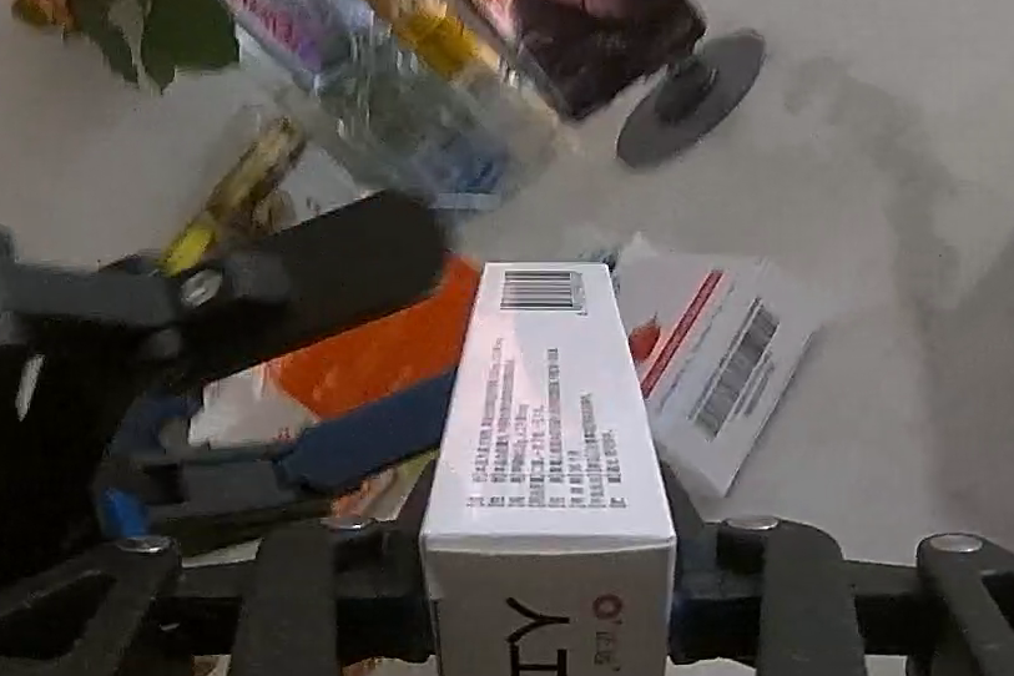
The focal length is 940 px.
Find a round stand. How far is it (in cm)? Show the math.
Position in the image: (702, 89)
Edges: (625, 165), (757, 32)
Span in the image = sqrt((757 - 625)**2 + (165 - 32)**2) = 187 px
Physical span ~ 8.9 cm
Distance = focal length * physical span / span in the image = 940 * 8.9 / 187 = 44.7 cm
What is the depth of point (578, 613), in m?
0.091
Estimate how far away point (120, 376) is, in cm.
12.1
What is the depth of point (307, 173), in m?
0.579
